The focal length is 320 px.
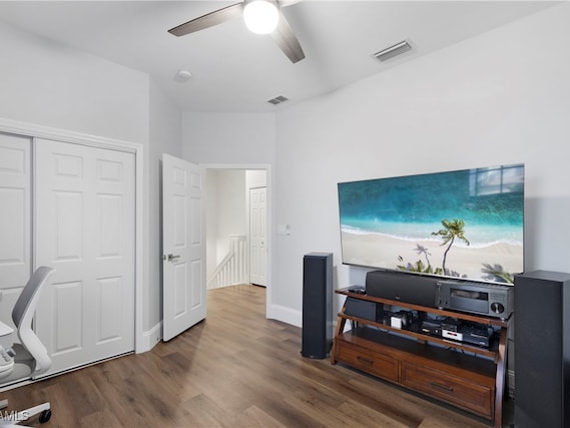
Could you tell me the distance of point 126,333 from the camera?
9.97 feet

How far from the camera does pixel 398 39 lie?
255cm

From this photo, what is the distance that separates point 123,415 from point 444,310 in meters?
2.31

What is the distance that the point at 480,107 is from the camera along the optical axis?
2.51 meters

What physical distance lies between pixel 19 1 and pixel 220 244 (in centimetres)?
495

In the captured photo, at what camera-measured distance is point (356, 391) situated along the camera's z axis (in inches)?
94.9

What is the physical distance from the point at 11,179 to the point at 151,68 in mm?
1522

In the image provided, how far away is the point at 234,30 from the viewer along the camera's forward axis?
2409 mm

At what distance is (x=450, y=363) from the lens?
7.41 ft

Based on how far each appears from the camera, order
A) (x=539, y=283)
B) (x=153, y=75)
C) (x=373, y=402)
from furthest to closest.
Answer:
1. (x=153, y=75)
2. (x=373, y=402)
3. (x=539, y=283)

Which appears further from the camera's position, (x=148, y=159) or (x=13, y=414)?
(x=148, y=159)

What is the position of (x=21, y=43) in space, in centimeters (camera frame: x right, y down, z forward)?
(-205, -132, 242)

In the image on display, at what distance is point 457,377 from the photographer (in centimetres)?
215

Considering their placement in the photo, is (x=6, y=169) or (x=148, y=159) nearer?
(x=6, y=169)

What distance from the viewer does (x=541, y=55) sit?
2.25 m

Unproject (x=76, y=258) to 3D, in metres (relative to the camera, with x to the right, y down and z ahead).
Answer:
(-1.81, 0.38, 2.72)

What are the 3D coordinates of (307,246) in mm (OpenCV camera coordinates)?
(259, 381, 3752)

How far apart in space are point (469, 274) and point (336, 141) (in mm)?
1889

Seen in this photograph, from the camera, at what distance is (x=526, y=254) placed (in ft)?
7.56

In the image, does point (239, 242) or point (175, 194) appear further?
point (239, 242)

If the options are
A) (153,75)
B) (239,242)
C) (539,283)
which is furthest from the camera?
(239,242)

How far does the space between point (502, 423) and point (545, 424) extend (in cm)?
35

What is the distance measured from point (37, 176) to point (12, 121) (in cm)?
43
